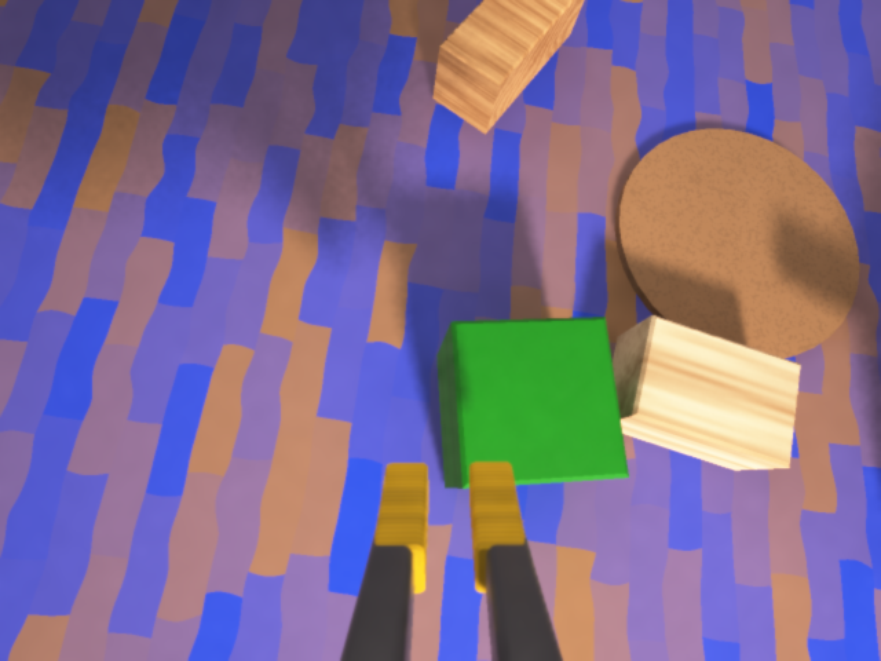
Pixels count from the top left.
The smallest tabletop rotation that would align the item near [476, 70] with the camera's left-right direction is 54 deg.
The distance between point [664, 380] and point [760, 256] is 7.7cm.
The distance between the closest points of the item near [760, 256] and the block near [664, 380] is 0.5cm.
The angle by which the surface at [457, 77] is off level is 90 deg.
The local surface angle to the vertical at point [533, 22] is 90 deg.
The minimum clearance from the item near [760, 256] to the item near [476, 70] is 5.2cm.
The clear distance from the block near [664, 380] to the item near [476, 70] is 8.8cm.
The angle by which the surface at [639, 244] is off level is 0 deg.
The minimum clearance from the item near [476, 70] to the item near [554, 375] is 8.3cm.
